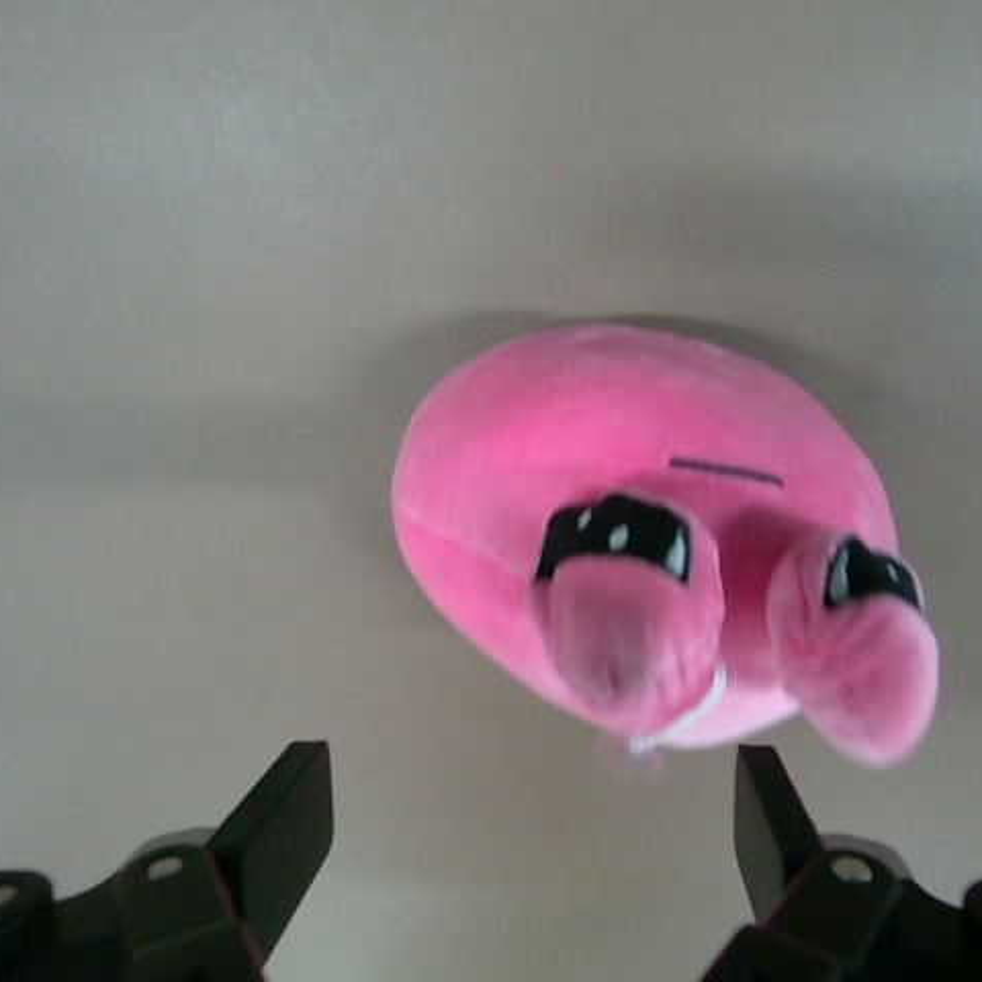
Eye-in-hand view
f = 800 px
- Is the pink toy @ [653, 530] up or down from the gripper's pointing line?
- Move up.
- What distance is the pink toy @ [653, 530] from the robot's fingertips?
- 67 millimeters from the fingertips.
